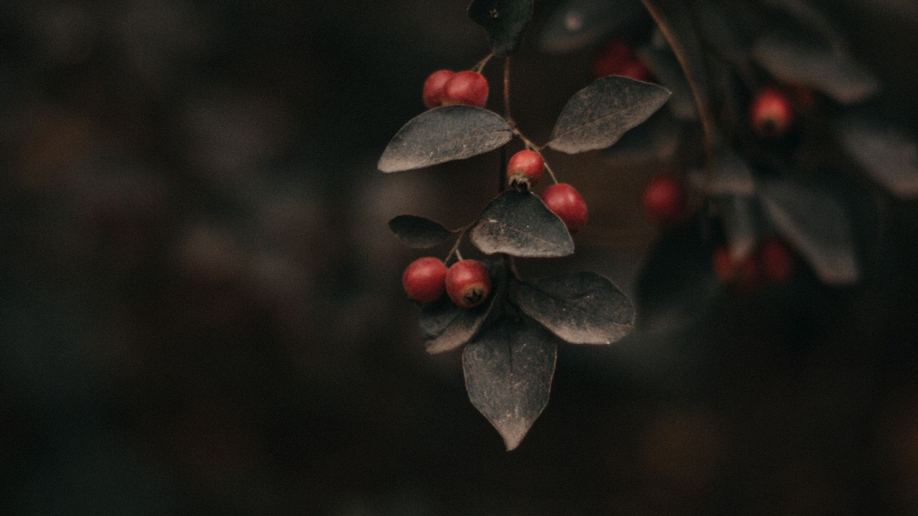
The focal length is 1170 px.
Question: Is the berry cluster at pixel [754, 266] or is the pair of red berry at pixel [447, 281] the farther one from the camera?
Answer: the berry cluster

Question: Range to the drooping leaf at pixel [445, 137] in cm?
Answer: Roughly 18.9 centimeters.

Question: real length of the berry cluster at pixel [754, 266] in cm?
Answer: Around 1.9 centimeters long.

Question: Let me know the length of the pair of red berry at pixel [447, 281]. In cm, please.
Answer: It measures roughly 1.4 centimeters.

